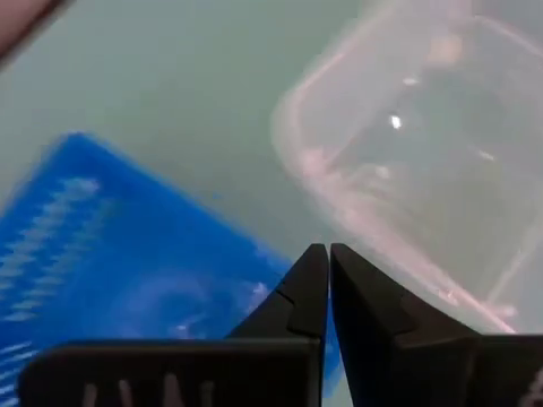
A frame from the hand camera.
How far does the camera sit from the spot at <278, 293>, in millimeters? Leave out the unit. 74
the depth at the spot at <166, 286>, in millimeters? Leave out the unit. 203
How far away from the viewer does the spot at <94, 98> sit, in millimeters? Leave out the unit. 237
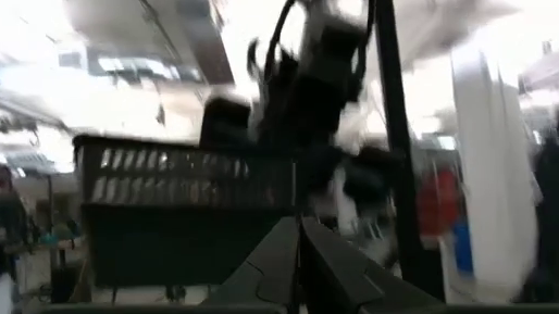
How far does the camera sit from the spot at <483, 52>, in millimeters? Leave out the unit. 3697
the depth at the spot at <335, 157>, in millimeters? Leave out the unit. 318
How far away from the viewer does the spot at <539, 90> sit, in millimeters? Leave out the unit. 3755
